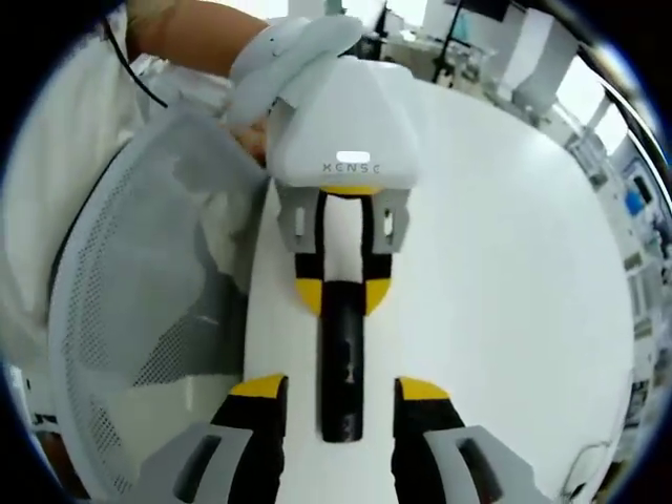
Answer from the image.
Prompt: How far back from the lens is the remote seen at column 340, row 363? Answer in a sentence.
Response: The remote seen at column 340, row 363 lies at roughly 186 millimeters from the camera.

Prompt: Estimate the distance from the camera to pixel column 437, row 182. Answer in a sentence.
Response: Looking through the camera, pixel column 437, row 182 is about 290 millimeters away.

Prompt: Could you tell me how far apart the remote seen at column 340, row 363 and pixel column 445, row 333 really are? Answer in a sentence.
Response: Going straight from the remote seen at column 340, row 363 to pixel column 445, row 333 covers 119 millimeters.

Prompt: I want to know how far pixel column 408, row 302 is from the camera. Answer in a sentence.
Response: From where the picture was taken, pixel column 408, row 302 is about 225 millimeters away.

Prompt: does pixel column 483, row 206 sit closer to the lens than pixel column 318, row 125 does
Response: nope

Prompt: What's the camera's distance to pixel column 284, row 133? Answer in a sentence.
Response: In this image, the depth of pixel column 284, row 133 is roughly 65 millimeters.

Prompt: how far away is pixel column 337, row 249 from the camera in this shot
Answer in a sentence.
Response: In camera coordinates, pixel column 337, row 249 has a depth of 241 millimeters.

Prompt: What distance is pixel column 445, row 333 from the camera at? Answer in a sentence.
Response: In this image, the depth of pixel column 445, row 333 is roughly 215 millimeters.

